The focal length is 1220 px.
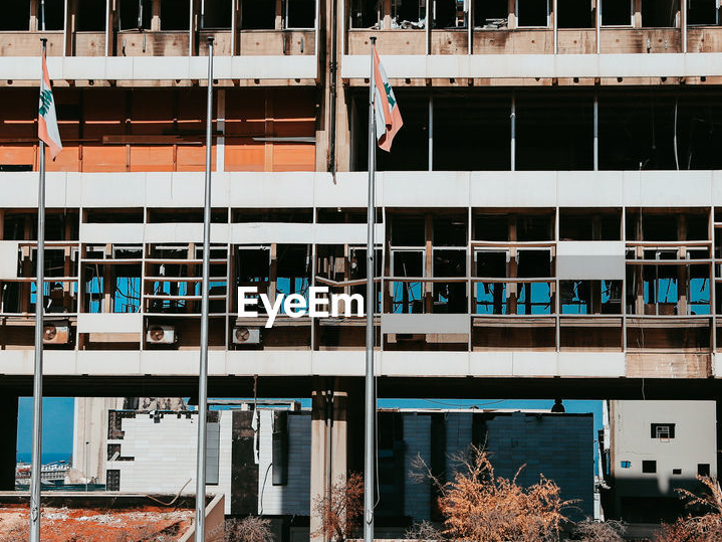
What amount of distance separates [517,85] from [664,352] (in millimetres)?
10593

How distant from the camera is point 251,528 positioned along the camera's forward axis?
3344cm

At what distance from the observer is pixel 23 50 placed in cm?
4460

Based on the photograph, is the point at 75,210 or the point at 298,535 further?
the point at 298,535

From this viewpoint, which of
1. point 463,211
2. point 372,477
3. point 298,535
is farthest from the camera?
point 298,535

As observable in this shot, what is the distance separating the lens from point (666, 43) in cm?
4274

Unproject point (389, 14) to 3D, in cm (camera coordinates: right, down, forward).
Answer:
(102, -918, 4393)

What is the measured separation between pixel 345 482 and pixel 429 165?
11.5 metres

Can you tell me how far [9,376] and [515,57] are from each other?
836 inches

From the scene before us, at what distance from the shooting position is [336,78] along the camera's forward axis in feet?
145

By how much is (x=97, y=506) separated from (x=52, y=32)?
675 inches

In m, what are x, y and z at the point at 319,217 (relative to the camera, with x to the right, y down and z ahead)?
(-1.45, -1.88, 43.29)

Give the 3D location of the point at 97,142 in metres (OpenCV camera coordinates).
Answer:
(-9.64, -4.71, 45.15)

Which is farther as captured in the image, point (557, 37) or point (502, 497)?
point (557, 37)

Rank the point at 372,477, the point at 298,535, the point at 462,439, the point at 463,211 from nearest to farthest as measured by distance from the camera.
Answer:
1. the point at 372,477
2. the point at 463,211
3. the point at 298,535
4. the point at 462,439

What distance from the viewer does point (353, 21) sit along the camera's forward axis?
44747 mm

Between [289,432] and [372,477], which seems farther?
[289,432]

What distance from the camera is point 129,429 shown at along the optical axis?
75078 mm

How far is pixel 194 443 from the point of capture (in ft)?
241

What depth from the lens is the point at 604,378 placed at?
138 feet

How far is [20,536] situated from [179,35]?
18.7 metres

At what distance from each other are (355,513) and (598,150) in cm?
1800

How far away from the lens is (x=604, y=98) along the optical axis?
143 ft
